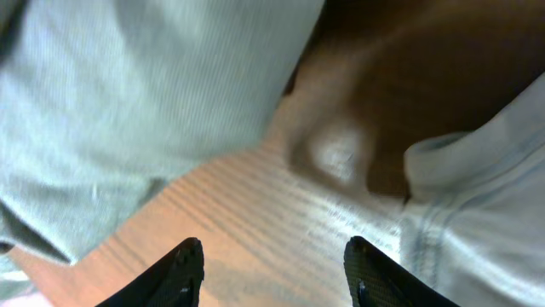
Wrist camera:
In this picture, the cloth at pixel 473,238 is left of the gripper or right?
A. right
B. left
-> A
